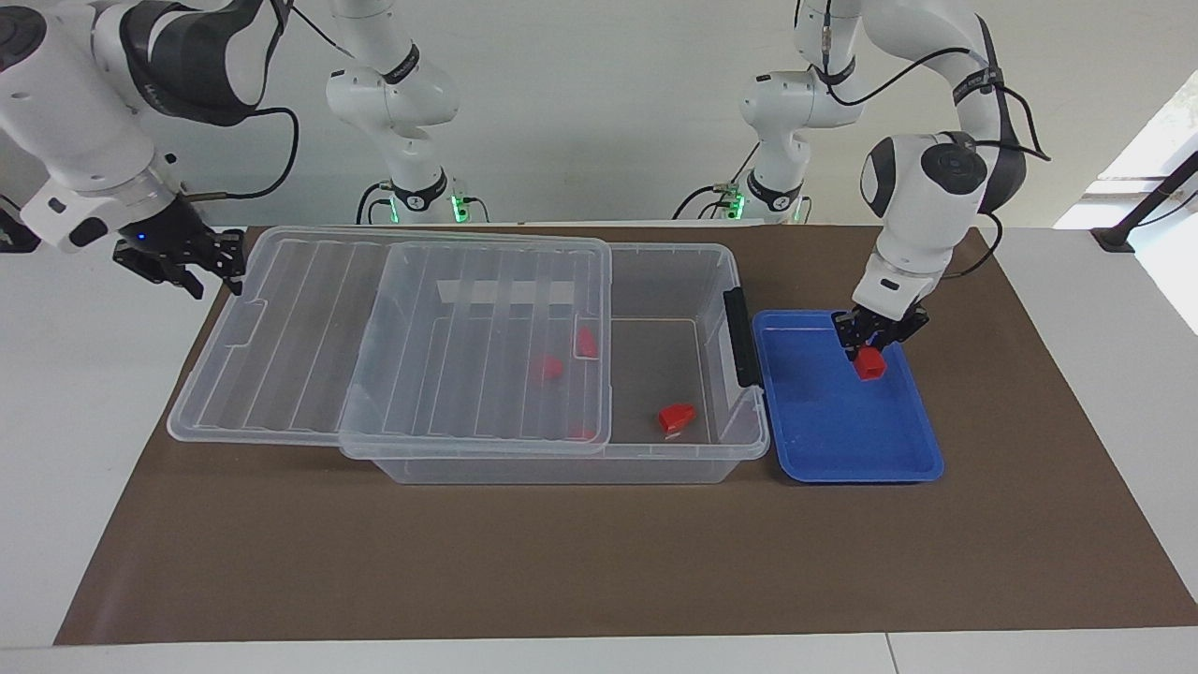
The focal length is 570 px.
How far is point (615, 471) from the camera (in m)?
0.919
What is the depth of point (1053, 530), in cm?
88.6
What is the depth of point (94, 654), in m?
0.759
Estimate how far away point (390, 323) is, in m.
0.871
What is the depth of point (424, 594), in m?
0.813
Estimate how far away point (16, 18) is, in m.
0.448
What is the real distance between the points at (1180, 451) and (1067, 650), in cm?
46.0
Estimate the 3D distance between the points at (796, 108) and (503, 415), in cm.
82.5
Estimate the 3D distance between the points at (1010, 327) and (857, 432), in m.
0.428
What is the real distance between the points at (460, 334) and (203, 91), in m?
0.429
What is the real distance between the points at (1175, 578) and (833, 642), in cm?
53.8
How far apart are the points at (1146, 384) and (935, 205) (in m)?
0.794
